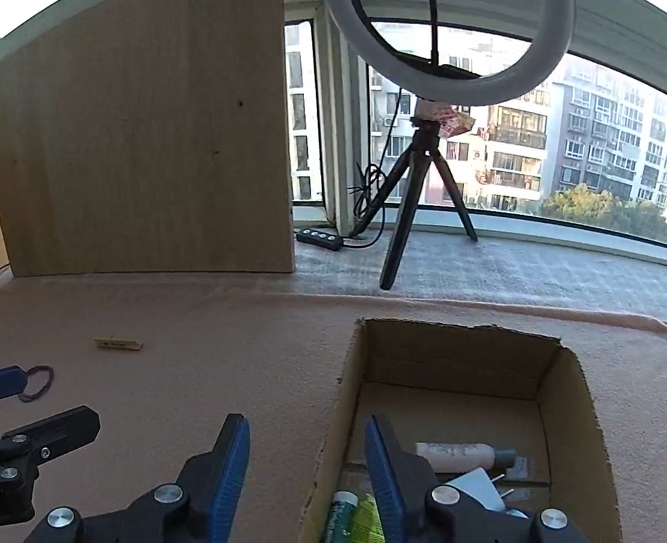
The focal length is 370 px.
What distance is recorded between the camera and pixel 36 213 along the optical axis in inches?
17.89

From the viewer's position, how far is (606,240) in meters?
0.52

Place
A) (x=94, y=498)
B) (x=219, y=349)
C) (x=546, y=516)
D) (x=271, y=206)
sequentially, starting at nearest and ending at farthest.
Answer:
(x=546, y=516)
(x=94, y=498)
(x=219, y=349)
(x=271, y=206)

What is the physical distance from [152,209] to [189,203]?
0.185 feet

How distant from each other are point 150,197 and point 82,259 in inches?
6.78

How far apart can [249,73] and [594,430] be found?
17.75 inches

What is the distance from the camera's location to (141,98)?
384 millimetres

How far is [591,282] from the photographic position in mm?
436

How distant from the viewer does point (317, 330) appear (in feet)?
1.16

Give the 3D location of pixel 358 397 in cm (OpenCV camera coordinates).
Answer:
(1.9, 9.4, 26.7)

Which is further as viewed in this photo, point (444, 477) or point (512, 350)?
point (512, 350)

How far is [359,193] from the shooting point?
49.7 centimetres

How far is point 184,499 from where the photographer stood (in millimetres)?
65

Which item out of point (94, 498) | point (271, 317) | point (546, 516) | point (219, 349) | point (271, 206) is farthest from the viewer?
point (271, 206)

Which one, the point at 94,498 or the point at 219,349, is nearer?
the point at 94,498

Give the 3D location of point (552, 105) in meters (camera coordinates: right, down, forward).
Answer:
(0.337, -0.267, 0.457)

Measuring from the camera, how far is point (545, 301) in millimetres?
392

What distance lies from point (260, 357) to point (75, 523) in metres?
0.28

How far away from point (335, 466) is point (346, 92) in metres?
0.41

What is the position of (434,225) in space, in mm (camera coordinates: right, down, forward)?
(149, -71, 537)

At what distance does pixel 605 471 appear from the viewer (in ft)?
0.49

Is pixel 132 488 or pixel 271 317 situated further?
pixel 271 317

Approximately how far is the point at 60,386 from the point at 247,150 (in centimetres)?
32.6
